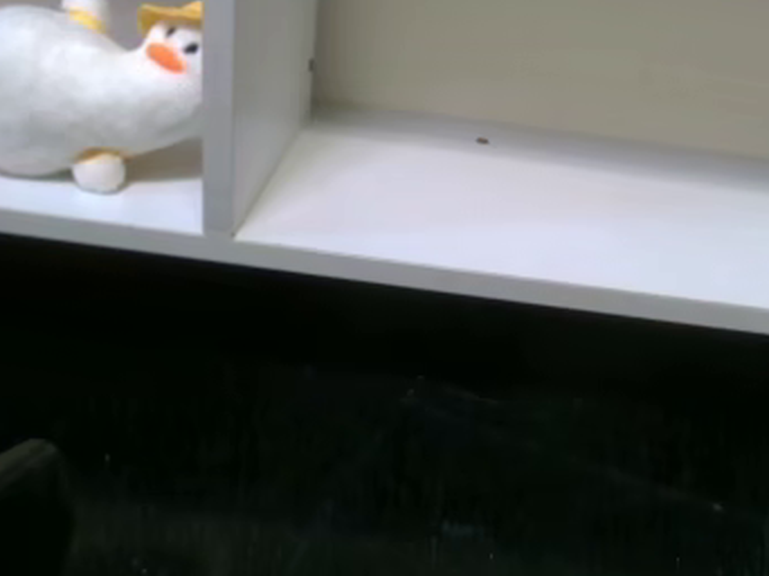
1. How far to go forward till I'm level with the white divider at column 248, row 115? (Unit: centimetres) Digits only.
21.8
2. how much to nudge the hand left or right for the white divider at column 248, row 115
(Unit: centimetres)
left 9.0
